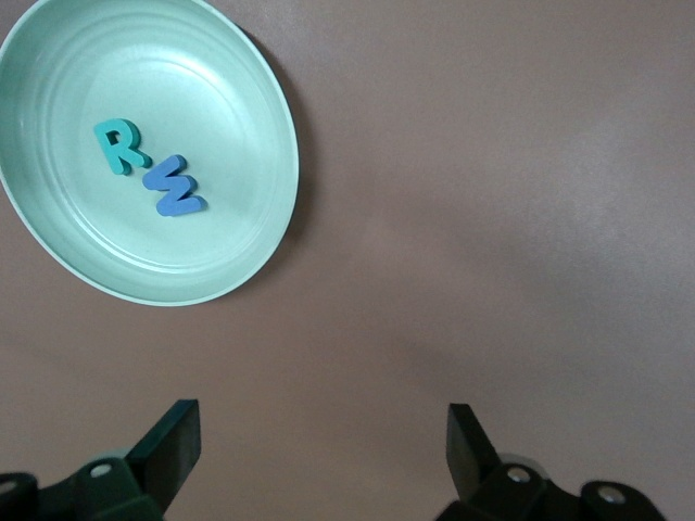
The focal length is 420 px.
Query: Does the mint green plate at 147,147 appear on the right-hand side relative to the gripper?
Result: No.
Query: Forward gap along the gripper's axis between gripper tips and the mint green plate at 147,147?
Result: Close to 13 centimeters.
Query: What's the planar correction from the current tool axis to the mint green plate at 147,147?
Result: You'd move 13 centimeters to the left and 13 centimeters up.
